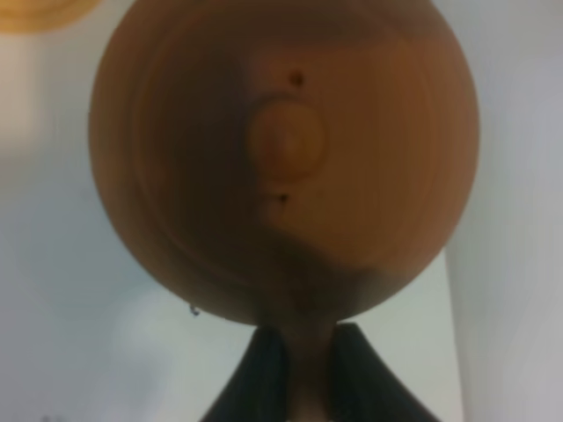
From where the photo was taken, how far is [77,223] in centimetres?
19.3

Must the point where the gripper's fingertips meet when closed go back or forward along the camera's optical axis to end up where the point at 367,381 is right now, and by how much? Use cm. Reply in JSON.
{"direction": "back", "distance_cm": 3.1}

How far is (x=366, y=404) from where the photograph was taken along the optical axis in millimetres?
83

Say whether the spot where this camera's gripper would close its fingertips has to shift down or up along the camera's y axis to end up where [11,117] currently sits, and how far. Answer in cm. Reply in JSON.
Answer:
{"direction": "up", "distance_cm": 6.0}

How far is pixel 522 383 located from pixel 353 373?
0.412 meters

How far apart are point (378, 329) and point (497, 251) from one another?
136 mm

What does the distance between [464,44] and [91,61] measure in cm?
24.9

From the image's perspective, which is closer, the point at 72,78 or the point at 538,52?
the point at 72,78

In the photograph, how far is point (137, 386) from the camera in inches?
8.96

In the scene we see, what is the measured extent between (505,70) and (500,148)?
5.6cm

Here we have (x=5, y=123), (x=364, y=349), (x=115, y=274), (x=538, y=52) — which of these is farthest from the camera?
(x=538, y=52)

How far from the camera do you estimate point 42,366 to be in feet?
0.643

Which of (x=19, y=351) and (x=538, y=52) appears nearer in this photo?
(x=19, y=351)

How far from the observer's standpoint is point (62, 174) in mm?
186

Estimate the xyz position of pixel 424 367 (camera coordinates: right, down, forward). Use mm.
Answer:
(107, 119, 412)

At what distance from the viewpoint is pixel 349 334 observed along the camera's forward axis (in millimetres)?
109

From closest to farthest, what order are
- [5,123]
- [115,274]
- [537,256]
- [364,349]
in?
[364,349]
[5,123]
[115,274]
[537,256]

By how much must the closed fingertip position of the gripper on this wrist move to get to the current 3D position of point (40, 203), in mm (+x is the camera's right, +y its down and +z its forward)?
(-85, -33, 63)

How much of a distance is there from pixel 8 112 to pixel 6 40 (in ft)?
0.072

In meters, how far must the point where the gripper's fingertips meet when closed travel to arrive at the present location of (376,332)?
0.244

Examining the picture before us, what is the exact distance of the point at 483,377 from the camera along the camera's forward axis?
0.466 metres

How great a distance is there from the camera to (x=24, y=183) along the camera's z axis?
6.99 inches

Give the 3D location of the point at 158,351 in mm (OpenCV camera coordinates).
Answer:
(-54, 59, 231)

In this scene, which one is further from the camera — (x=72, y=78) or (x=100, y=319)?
(x=100, y=319)

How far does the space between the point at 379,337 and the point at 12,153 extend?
0.844 feet

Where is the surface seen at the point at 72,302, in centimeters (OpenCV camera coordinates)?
(-7.8, 3.3, 19.9)

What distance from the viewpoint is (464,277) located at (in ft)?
1.396
